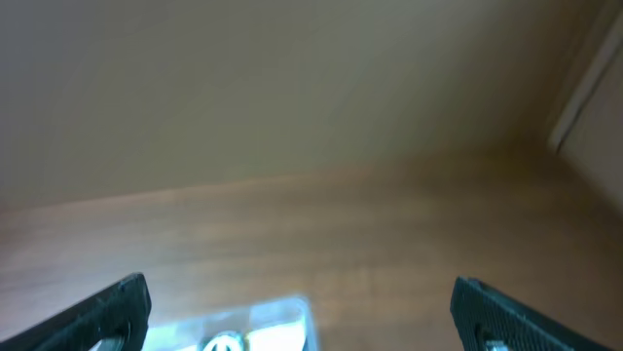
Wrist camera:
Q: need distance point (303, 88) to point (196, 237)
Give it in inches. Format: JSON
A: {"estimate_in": 15.3}
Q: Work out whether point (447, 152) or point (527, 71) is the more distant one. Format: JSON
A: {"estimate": "point (447, 152)"}
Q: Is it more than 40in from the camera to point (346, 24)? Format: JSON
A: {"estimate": false}
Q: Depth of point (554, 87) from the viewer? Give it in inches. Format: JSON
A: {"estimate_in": 26.5}
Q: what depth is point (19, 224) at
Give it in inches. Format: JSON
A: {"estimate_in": 30.6}
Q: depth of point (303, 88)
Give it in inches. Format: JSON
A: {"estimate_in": 25.3}
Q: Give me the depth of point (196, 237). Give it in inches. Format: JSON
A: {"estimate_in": 26.6}
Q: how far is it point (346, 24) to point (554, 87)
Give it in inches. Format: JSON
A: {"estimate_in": 19.0}
